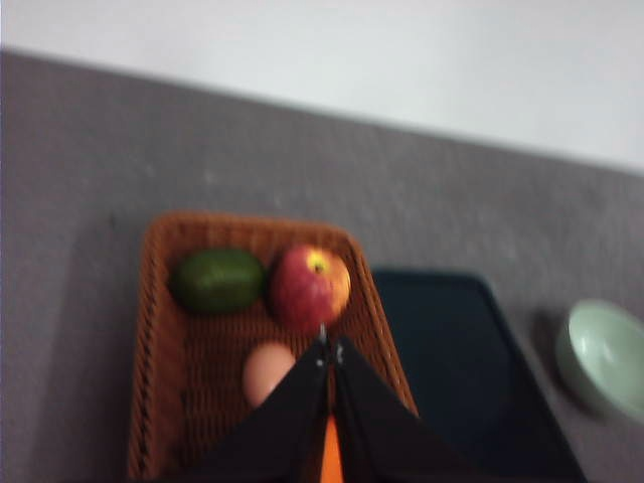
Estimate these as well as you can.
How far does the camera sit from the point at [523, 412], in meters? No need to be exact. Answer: Approximately 0.46 m.
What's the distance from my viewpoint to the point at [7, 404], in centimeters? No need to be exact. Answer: Approximately 32 cm.
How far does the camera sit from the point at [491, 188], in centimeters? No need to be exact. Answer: Approximately 75 cm.
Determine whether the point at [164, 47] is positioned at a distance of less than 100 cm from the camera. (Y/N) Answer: Y.
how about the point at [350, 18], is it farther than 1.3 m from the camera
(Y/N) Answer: N.
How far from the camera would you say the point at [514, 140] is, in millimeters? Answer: Approximately 883 mm.
